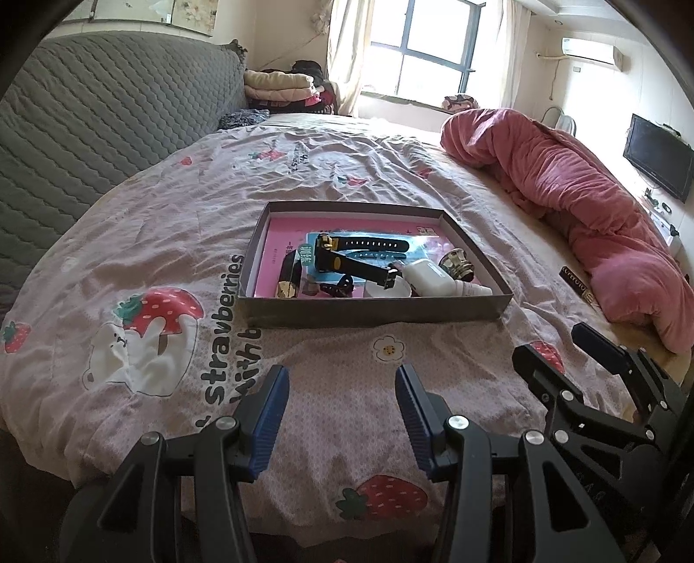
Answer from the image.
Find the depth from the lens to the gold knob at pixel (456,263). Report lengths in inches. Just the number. 12.0
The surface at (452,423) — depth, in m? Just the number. 0.071
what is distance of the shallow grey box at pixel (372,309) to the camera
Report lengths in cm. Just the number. 25.2
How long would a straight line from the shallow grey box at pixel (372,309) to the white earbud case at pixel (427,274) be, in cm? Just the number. 7.6
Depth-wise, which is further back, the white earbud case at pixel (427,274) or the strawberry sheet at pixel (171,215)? strawberry sheet
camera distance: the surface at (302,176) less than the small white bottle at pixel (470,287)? No
